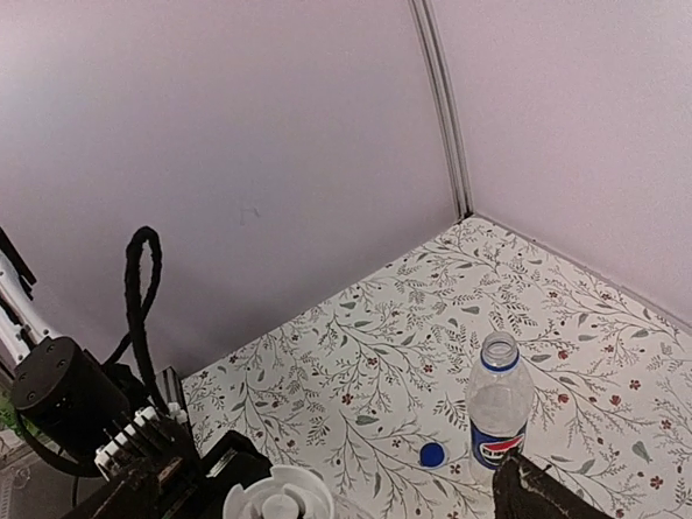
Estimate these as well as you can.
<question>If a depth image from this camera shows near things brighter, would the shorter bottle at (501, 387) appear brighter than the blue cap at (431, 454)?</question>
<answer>yes</answer>
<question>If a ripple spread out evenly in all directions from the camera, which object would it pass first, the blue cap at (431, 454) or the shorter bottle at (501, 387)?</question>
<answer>the shorter bottle</answer>
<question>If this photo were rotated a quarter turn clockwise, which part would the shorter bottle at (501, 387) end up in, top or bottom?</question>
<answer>bottom</answer>
